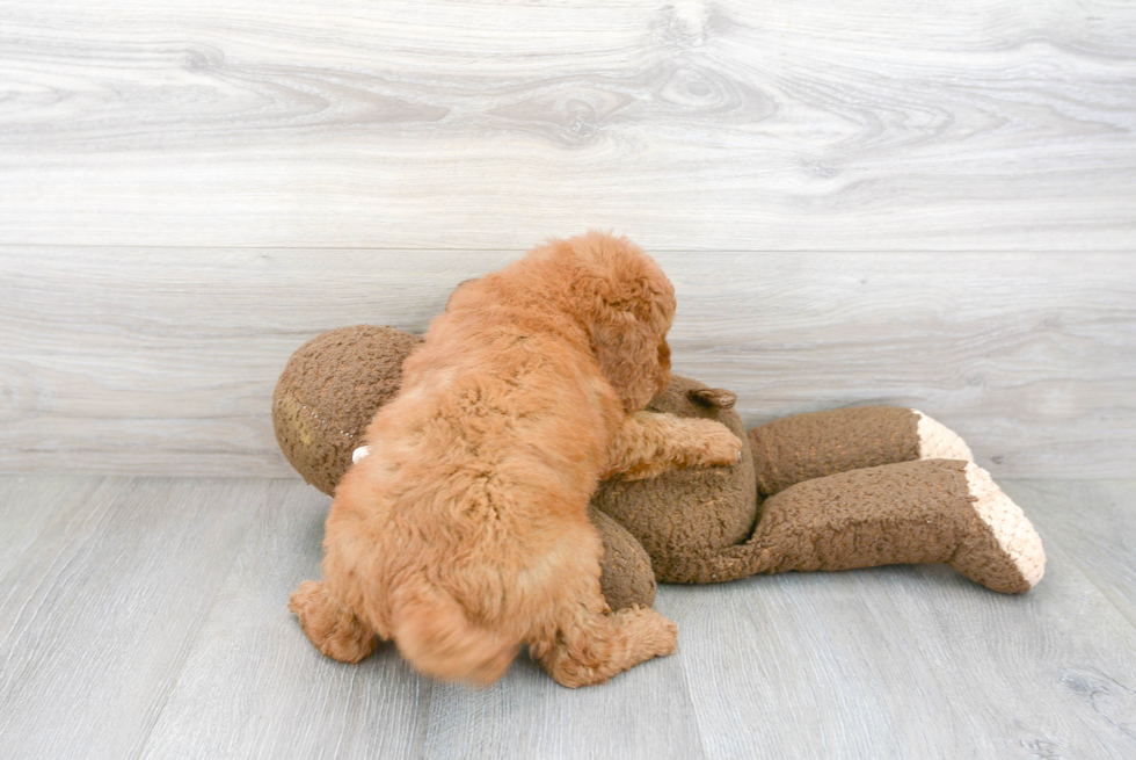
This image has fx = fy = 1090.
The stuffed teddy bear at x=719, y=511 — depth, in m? Its depth is about 0.695 metres.
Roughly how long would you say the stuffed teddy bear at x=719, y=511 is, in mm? around 500 millimetres
